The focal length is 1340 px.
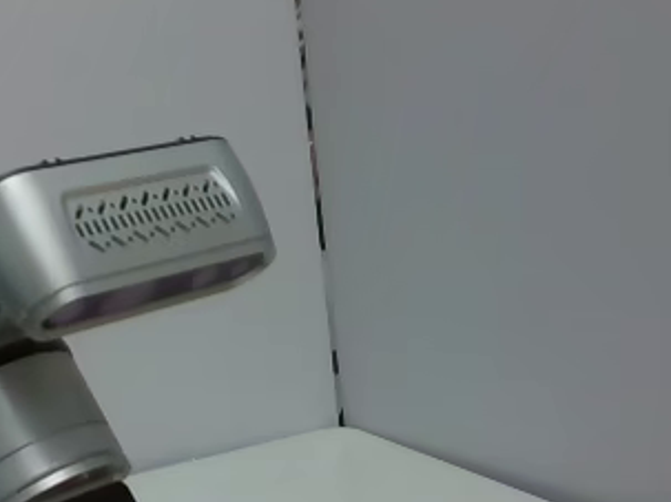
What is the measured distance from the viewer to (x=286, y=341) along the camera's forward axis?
105.9cm

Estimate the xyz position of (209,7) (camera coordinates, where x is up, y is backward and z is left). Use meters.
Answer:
(0.178, -0.998, 0.093)

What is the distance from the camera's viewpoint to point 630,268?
0.78 meters

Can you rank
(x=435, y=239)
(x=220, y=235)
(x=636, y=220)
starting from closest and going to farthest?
(x=220, y=235), (x=636, y=220), (x=435, y=239)

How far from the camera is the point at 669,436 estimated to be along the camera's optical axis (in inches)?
30.54

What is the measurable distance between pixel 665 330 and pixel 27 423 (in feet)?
1.49

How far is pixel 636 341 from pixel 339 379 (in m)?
0.34

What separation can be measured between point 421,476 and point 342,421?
0.16 m

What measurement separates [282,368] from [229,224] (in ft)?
2.18

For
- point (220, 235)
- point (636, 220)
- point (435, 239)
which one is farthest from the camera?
point (435, 239)

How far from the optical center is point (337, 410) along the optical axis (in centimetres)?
108.6

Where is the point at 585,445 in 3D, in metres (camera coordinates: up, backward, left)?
(-0.121, -0.840, -0.154)

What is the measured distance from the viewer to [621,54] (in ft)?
2.48

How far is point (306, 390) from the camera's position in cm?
107.1

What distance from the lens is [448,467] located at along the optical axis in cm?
96.0

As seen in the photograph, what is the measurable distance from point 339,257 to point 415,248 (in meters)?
0.11

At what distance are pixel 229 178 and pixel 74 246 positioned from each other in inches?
2.39

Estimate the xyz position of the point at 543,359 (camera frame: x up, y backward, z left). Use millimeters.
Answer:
(-69, -859, -131)

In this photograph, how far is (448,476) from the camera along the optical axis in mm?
942

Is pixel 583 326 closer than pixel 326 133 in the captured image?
Yes

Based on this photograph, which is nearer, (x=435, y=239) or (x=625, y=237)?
(x=625, y=237)

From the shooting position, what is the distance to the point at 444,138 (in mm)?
906

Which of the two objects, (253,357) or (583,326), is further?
(253,357)
